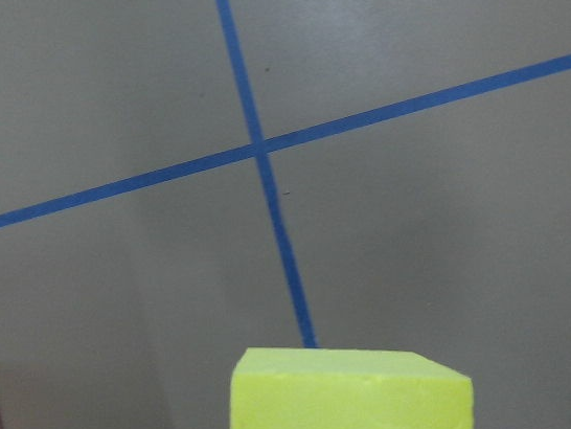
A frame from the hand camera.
How much distance separates the camera from pixel x=453, y=227 (inches)?
Answer:
13.1
How much distance separates the camera from pixel x=537, y=80 (inches)?
Answer:
13.0
How much distance separates the camera from pixel x=570, y=71 (inches)?
Answer:
12.9
How much distance separates the camera from pixel x=252, y=375 (inches)?
Answer:
4.6
How much distance separates the camera from pixel x=52, y=176 (inches)?
Answer:
15.1
How much distance separates the camera from pixel x=46, y=147 (inches)?
Answer:
15.2
Kindly provide the distance between pixel x=453, y=227 and pixel x=570, y=71. (Unit: inches)
Answer:
5.3
